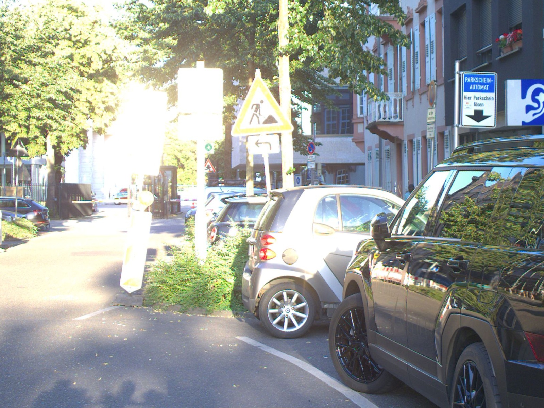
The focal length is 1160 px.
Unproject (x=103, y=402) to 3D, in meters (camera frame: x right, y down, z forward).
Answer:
(-1.18, 1.38, 8.16)

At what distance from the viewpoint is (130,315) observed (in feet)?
46.9

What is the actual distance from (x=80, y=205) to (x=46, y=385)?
206ft

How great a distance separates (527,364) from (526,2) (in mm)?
20013

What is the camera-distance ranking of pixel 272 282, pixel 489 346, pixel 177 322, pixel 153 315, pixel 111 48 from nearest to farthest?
1. pixel 489 346
2. pixel 272 282
3. pixel 177 322
4. pixel 153 315
5. pixel 111 48

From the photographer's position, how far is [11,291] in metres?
17.8

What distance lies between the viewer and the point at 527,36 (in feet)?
76.1

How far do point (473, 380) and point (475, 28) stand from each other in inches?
938

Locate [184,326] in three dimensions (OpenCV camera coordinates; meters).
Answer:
(-0.97, 1.35, 12.89)

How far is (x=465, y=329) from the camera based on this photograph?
19.1ft

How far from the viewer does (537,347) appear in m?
5.09

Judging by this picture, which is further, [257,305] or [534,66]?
[534,66]

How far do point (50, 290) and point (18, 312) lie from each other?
3417 millimetres

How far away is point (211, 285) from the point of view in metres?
14.6

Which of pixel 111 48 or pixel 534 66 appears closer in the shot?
pixel 534 66

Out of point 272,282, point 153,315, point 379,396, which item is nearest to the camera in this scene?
point 379,396

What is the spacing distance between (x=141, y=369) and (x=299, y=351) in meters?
1.86

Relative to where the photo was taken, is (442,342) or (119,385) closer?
(442,342)

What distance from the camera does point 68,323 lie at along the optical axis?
43.8ft

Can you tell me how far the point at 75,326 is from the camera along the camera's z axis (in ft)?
42.5

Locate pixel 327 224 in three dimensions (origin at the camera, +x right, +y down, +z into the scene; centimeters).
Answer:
(56, 20, 1175)

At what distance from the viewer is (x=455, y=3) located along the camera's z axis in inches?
1194

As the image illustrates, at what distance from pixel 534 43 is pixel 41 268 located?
35.4 feet
